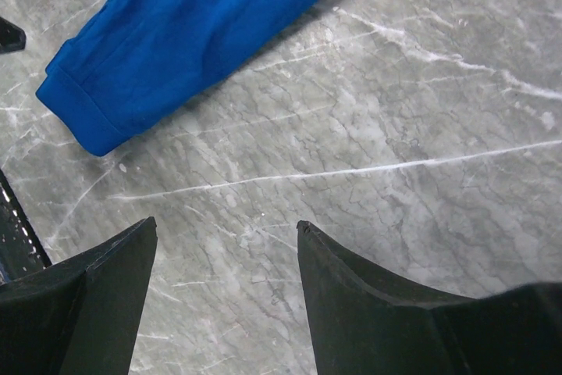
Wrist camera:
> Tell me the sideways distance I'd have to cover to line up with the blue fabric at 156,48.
Just about 4.9 cm left.
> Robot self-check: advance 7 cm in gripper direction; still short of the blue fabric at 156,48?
Yes.
